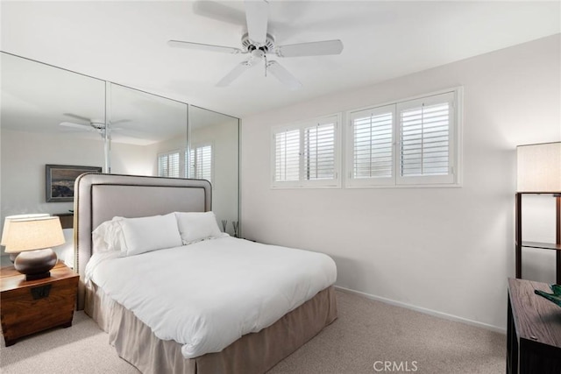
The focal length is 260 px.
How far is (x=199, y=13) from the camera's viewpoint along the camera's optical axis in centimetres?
190

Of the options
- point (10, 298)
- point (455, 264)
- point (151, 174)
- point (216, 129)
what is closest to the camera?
point (10, 298)

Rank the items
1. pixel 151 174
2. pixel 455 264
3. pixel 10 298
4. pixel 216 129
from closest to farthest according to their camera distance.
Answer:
pixel 10 298
pixel 455 264
pixel 151 174
pixel 216 129

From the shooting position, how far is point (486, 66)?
96.6 inches

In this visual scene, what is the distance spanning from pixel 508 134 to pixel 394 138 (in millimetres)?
981

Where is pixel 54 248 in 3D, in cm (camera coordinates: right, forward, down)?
(-236, 271, 64)

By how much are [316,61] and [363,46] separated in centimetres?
47

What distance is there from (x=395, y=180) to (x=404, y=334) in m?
1.54

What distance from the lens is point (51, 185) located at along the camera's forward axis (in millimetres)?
2664

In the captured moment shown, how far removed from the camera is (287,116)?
396 centimetres

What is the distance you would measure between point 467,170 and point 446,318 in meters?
1.51

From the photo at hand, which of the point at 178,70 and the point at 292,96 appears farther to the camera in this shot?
the point at 292,96

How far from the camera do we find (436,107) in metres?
2.71

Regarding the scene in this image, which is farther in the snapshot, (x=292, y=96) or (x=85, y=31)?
(x=292, y=96)

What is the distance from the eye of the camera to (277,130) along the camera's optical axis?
4.08 meters

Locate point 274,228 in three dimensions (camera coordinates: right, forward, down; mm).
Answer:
(-91, 4121, 655)

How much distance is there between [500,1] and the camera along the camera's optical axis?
1785mm

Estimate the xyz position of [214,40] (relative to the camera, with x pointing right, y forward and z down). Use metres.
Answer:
(-0.57, 2.23, -1.26)

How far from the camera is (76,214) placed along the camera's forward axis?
108 inches

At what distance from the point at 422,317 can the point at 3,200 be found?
421 cm

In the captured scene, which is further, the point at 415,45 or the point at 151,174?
the point at 151,174

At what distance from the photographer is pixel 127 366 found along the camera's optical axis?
1.89m

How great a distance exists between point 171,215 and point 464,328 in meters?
3.31
